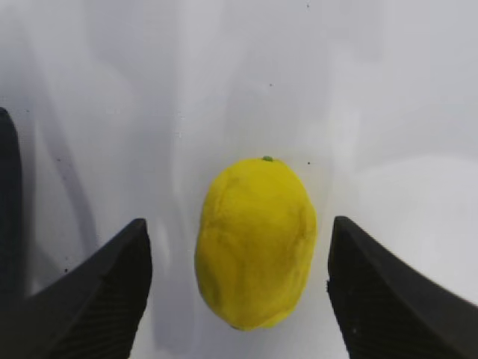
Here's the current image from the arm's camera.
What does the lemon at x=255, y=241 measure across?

4.5 cm

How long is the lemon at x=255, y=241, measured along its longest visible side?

6.7 cm

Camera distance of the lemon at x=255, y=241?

12.9 cm

